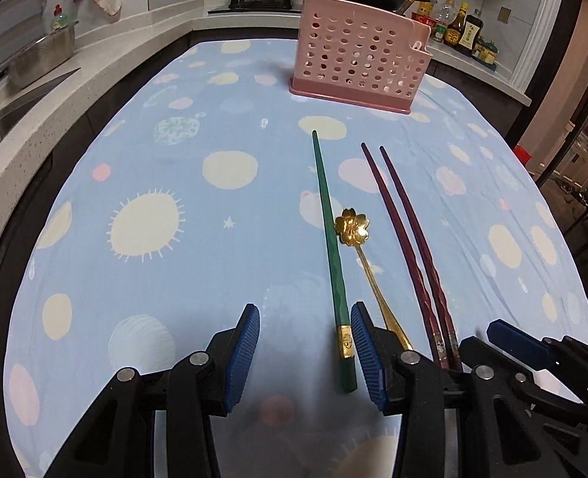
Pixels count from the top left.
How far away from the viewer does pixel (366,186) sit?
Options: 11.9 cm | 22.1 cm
22.1 cm
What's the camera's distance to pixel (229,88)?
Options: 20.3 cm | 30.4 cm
30.4 cm
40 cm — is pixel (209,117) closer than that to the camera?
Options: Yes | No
Yes
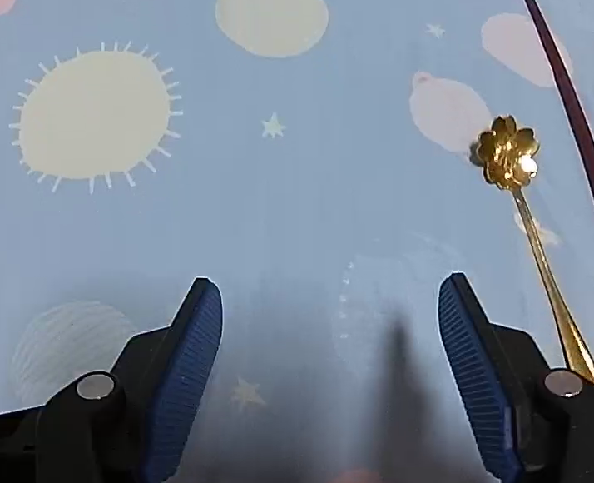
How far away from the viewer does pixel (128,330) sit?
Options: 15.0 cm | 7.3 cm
15.0 cm
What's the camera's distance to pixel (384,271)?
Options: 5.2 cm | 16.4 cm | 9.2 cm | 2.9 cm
16.4 cm
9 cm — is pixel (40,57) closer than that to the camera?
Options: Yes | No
No
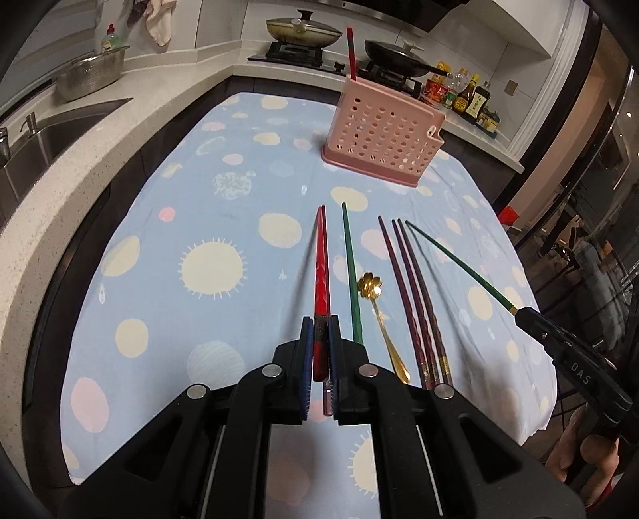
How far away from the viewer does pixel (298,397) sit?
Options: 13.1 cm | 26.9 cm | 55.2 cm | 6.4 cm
6.4 cm
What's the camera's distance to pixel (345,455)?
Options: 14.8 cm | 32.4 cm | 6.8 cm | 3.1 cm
14.8 cm
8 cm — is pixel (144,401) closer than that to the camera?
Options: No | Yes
No
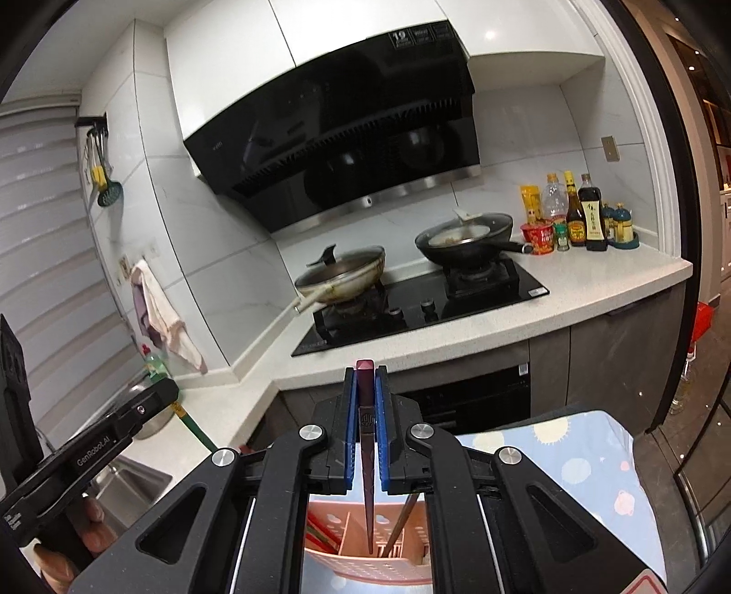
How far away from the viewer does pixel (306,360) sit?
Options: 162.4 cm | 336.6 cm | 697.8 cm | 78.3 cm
78.3 cm
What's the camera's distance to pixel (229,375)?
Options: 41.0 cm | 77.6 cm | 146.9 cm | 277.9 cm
77.6 cm
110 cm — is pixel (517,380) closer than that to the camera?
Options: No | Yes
Yes
